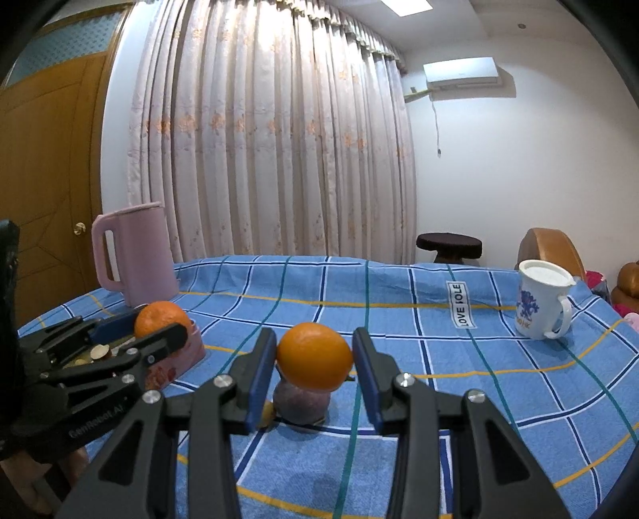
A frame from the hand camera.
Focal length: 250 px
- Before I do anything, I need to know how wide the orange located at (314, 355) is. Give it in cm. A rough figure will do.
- about 4cm
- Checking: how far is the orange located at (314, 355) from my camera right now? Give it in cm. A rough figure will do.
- about 11cm
